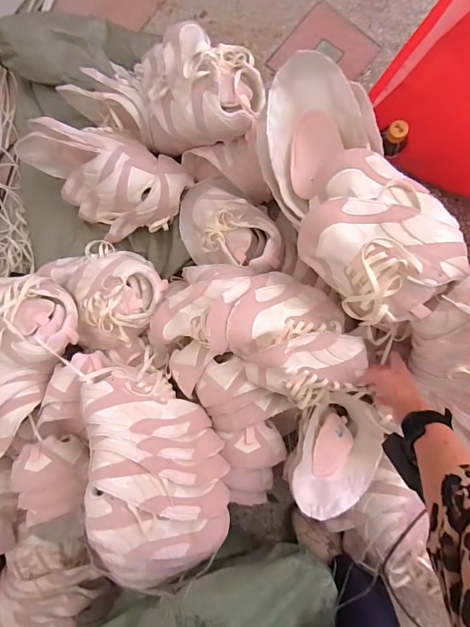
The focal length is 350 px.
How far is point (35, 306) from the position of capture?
0.600 meters

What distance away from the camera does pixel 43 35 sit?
780 millimetres

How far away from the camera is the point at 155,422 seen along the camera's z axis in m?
0.579

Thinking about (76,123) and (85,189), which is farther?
(76,123)

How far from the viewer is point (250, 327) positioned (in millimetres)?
522

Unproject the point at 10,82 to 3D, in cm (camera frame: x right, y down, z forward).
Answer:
(-58.1, -59.7, 90.0)

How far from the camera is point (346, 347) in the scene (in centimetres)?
54.5

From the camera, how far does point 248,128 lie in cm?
61.0

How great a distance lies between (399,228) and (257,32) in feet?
2.282

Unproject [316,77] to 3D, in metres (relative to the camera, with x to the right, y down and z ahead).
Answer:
(0.112, -0.323, 0.477)

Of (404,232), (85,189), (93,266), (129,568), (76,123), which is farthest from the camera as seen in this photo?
(76,123)

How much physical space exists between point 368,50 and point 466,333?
713 millimetres

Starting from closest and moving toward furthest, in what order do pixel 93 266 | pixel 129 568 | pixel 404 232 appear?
pixel 404 232 → pixel 129 568 → pixel 93 266

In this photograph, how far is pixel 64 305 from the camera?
2.117ft

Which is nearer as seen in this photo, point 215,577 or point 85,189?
point 215,577

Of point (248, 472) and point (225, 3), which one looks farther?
point (225, 3)

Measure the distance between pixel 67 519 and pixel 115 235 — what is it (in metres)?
0.641

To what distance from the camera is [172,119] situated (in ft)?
2.151

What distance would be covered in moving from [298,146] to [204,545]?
0.647 metres

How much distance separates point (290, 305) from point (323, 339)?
7.5cm

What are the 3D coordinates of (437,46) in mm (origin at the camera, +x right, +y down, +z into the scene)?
(299, -395, 514)

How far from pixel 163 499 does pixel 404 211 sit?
53.6 cm

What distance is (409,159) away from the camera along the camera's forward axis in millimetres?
664
